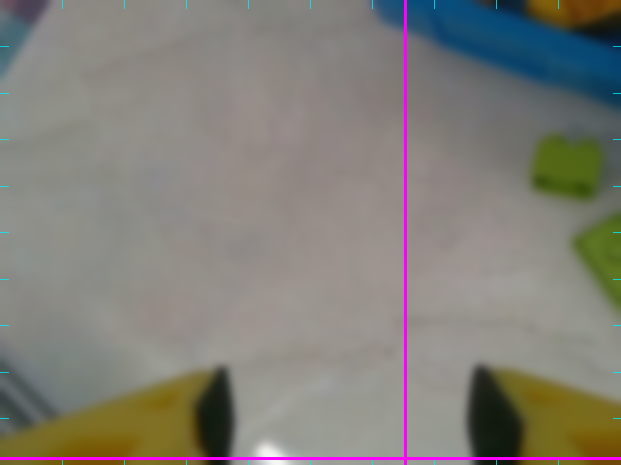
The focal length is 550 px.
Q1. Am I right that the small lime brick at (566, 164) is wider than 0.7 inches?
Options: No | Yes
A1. Yes

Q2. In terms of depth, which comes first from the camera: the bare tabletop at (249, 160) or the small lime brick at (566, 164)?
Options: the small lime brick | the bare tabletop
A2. the small lime brick

